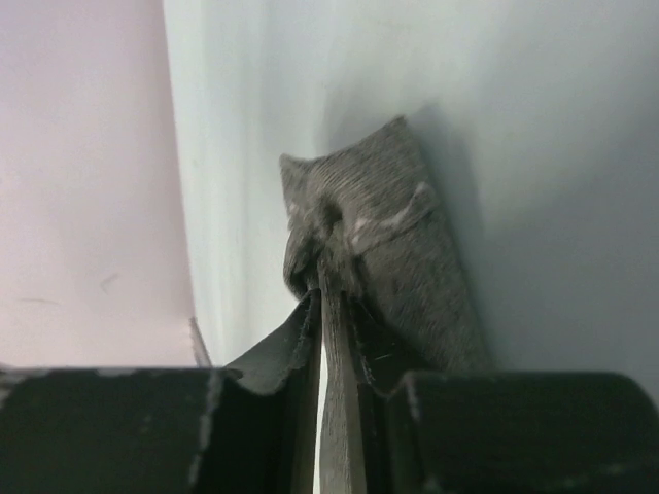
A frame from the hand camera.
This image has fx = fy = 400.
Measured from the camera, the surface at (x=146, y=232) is 589 mm away.
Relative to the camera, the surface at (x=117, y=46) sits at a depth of 452 mm.
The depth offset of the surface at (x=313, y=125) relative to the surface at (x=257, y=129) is -60 mm.
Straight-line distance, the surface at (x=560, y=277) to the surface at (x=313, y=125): 129 mm.
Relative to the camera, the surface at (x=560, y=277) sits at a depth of 97 mm.
